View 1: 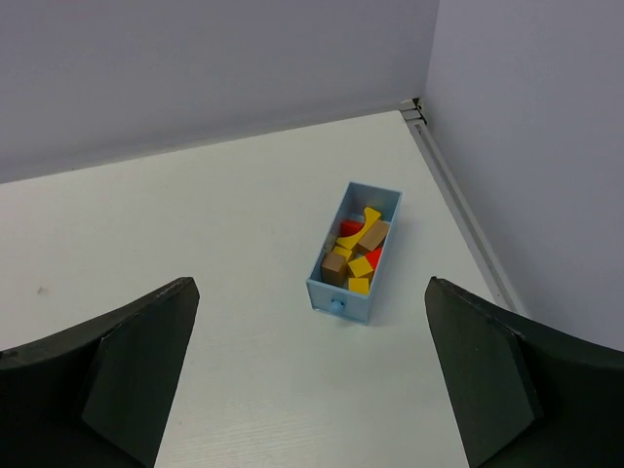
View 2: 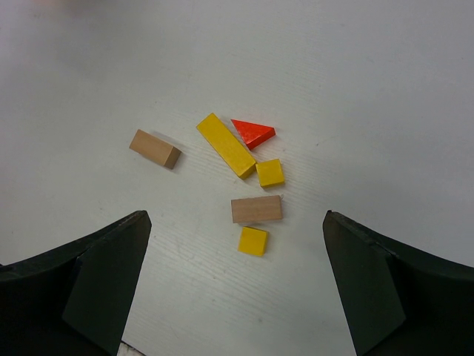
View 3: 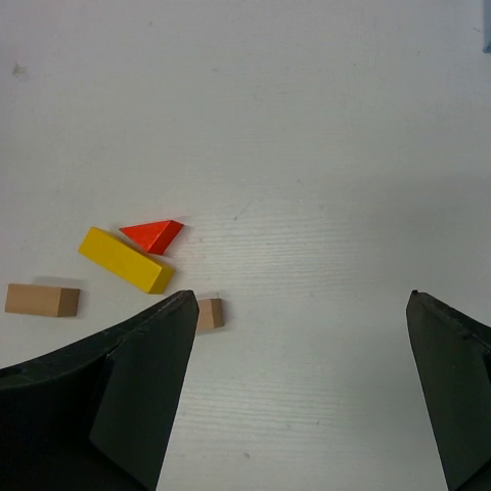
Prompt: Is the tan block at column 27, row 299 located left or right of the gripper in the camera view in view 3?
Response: left

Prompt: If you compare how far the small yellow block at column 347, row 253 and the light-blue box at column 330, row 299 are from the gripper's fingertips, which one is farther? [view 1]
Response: small yellow block

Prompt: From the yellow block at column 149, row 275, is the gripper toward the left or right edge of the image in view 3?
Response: right

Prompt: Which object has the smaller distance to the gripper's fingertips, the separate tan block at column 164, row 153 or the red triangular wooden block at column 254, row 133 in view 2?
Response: red triangular wooden block

